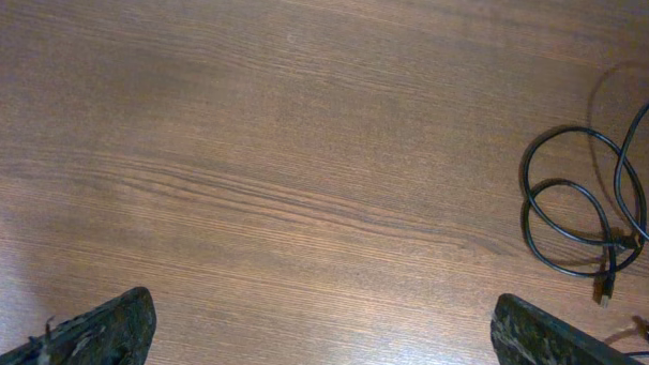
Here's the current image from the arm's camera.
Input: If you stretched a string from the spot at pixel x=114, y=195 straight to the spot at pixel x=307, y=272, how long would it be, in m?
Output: 0.219 m
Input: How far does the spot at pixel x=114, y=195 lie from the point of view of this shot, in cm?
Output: 36.4 cm
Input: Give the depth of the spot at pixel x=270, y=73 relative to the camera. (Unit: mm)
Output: 419 mm
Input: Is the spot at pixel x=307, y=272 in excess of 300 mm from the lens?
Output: yes
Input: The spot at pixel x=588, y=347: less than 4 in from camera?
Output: yes
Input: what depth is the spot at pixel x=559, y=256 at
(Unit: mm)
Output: 402 mm
